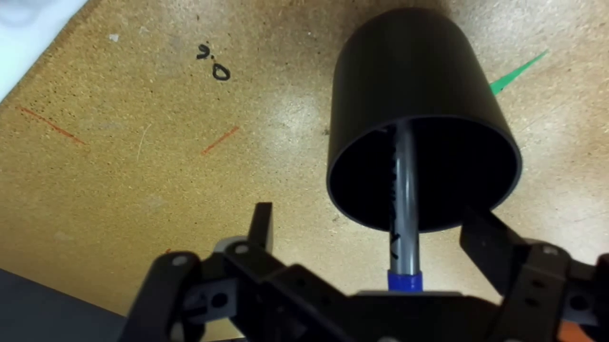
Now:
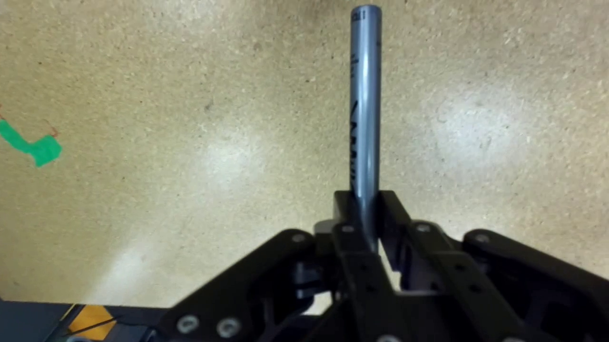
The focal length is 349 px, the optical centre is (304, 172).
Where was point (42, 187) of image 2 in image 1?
hidden
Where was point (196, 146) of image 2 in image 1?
[330, 241]
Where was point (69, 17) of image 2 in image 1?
[213, 196]
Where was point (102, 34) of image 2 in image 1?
[240, 199]
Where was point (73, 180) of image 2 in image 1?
hidden
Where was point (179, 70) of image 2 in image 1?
[306, 204]
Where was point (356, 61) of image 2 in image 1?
moved
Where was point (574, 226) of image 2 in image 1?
out of view
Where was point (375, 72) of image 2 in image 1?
moved
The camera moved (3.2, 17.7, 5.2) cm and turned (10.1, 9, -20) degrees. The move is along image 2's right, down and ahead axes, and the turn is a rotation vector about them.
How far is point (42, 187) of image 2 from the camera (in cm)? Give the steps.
In image 1: hidden, so can't triangulate
Depth ≈ 44.1 cm
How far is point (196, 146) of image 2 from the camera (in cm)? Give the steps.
In image 1: (330, 241)
Lens distortion: small
Corrected for the turn = (330, 241) rotated by (-10.1, -9, 20) degrees = (238, 303)
Disparity in y = 303 − 146 = 157 px
Pixels from centre = 303 − 172 = 131 px
Depth = (focal length × move down − pixels from centre × move ahead) / disparity = (349 × 17.7 − 131 × 5.2) / 157 = (6177.3 − 681.2) / 157 = 5496.1 / 157 = 35.0 cm
